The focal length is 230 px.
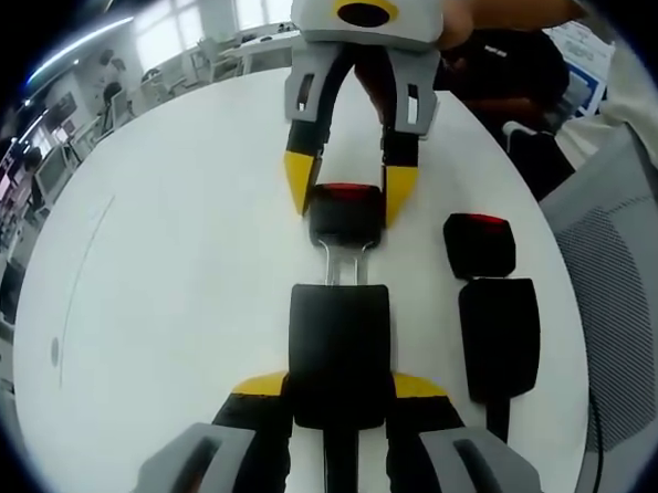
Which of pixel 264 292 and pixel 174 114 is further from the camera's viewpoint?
pixel 174 114

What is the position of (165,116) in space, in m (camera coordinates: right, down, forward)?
(-0.382, -0.310, 0.385)

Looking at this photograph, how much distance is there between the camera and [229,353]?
0.426 ft

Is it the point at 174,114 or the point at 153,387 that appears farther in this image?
the point at 174,114

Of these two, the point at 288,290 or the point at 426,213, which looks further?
the point at 426,213

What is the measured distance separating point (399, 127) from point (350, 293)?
0.109 meters

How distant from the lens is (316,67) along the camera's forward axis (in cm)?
12.7

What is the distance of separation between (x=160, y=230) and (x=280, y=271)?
0.140m

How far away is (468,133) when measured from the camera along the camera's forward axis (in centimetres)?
26.5

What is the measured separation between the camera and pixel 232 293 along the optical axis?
15.2cm

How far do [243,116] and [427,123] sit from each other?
28.4 centimetres

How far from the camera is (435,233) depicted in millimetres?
172

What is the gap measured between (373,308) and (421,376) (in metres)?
0.061

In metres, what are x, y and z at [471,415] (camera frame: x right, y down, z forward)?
(0.090, 0.105, 0.099)

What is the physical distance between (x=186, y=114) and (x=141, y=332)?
1.404 ft

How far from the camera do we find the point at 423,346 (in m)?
0.127

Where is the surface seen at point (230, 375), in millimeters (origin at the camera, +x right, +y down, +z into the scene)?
(-63, 80, 122)

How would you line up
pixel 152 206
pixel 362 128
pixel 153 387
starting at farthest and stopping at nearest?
pixel 362 128
pixel 152 206
pixel 153 387

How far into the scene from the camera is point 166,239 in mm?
182

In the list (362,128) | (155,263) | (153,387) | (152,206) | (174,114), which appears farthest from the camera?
(174,114)

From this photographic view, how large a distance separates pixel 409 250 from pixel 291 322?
0.336 feet

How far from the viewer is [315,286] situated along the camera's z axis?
0.372 ft

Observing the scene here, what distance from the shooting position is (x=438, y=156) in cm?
22.7
